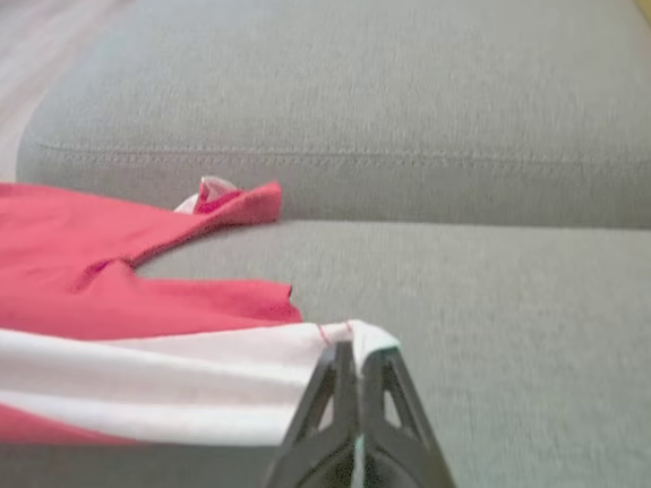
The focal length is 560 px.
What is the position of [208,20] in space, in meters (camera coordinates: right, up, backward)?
(-0.102, 0.194, -0.521)

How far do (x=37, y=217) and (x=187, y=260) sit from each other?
0.285ft

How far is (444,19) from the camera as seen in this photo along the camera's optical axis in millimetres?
485

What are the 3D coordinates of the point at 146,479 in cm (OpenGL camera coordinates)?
(-5.6, -7.3, -16.9)

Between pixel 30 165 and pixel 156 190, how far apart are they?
111 mm

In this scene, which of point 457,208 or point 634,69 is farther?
point 634,69

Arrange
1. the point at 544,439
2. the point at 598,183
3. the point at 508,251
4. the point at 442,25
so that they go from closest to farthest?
the point at 544,439, the point at 508,251, the point at 598,183, the point at 442,25

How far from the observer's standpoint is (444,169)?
1.282ft

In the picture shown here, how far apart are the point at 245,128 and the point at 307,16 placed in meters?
0.146

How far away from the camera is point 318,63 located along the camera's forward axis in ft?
1.474

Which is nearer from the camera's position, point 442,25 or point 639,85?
point 639,85

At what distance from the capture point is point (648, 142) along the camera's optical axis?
0.387 m

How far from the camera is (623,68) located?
17.30 inches

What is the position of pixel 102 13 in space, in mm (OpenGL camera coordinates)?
(-624, 641, -1676)

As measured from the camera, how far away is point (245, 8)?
0.529 m

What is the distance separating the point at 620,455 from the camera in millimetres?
167

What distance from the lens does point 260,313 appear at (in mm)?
222

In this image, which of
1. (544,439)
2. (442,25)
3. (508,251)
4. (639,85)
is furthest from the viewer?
(442,25)

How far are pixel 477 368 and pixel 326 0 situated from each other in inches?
16.50

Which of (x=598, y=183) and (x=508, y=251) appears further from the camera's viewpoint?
(x=598, y=183)

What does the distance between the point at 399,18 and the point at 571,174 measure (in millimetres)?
207

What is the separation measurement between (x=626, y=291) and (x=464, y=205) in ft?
0.545

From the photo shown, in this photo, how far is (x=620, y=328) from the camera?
21.4 centimetres
